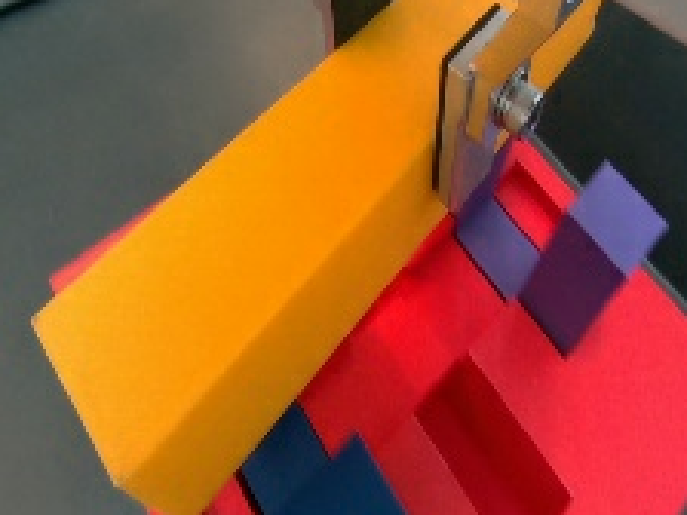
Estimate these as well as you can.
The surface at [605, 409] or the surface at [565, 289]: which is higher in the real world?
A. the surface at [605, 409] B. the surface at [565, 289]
B
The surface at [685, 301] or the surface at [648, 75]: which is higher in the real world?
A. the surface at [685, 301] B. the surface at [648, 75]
B
